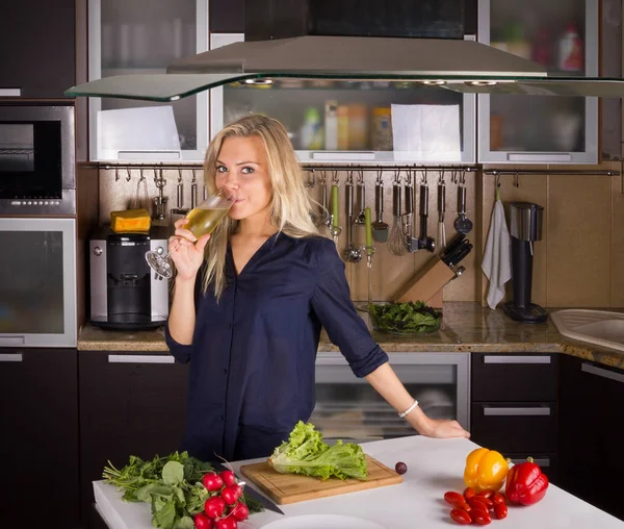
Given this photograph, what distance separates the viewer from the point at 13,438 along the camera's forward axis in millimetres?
3693

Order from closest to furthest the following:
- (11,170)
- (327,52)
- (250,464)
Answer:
(327,52) → (250,464) → (11,170)

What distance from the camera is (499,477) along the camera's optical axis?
78.3 inches

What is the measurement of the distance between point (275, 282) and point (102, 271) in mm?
1506

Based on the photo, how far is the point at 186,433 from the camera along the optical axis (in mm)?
2518

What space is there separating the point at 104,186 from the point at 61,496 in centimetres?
133

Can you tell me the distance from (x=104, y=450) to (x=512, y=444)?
5.04 ft

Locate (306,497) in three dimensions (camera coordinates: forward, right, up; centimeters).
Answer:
(196, -1, -47)

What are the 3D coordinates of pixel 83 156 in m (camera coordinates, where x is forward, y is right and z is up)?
(3.75, -0.88, 0.42)

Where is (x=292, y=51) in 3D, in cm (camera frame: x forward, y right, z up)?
(167, -3, 37)

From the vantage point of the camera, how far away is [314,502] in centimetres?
196

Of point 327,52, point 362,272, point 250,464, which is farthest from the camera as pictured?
point 362,272

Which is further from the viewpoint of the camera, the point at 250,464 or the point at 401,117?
the point at 401,117

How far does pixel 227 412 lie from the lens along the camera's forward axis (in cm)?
243

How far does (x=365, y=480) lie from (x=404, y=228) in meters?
2.34

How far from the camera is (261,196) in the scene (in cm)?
247

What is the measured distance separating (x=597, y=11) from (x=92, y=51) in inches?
78.6

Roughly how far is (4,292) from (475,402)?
1839mm

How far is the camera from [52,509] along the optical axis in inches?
146

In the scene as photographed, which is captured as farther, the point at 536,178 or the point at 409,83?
the point at 536,178

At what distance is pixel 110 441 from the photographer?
3.67m

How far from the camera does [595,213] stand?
168 inches

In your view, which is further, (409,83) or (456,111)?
(456,111)
